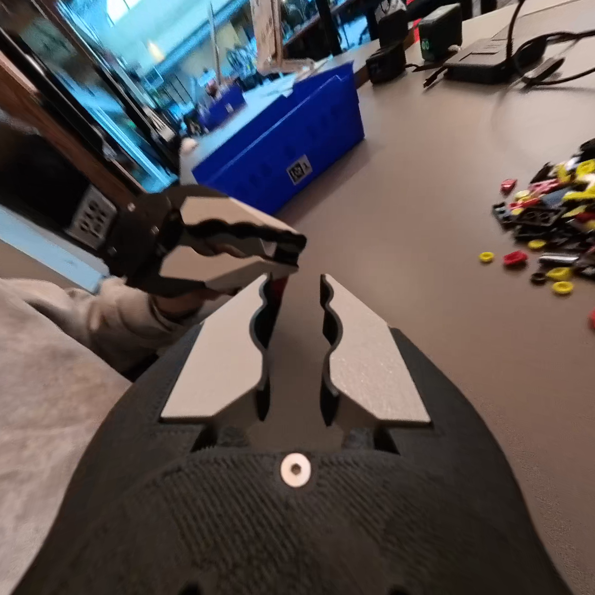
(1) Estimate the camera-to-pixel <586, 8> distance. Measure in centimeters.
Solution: 32.6
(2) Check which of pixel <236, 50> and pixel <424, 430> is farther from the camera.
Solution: pixel <236, 50>
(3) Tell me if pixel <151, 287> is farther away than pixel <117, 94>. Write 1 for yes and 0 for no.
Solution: 0
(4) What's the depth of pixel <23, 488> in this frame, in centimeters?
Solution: 15.2
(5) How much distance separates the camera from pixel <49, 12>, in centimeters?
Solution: 378.9
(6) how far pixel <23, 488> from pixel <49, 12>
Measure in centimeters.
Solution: 677.1
